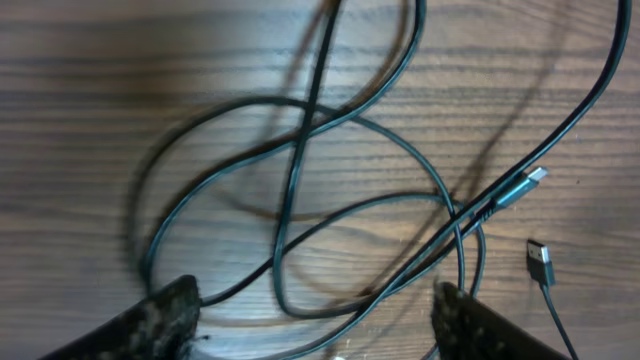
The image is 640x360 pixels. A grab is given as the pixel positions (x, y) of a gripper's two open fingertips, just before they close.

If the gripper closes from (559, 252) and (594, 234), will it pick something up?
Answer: No

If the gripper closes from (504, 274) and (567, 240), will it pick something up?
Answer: Yes

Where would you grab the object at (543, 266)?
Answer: [[519, 280], [555, 259]]

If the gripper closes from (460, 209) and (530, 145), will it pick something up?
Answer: No

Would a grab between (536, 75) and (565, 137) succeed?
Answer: No

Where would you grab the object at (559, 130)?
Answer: [[460, 159], [514, 207]]

